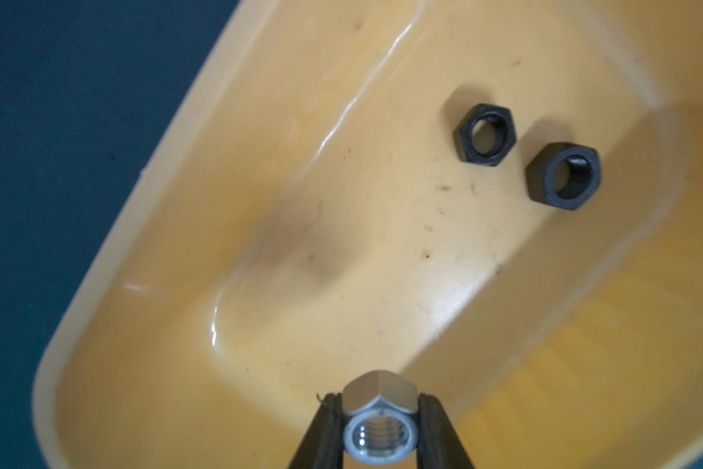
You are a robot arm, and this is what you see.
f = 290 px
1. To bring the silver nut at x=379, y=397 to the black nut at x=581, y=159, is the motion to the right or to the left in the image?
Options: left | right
right
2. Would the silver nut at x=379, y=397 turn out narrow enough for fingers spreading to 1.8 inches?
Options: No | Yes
Yes
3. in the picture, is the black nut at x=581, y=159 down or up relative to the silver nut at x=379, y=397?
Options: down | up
up
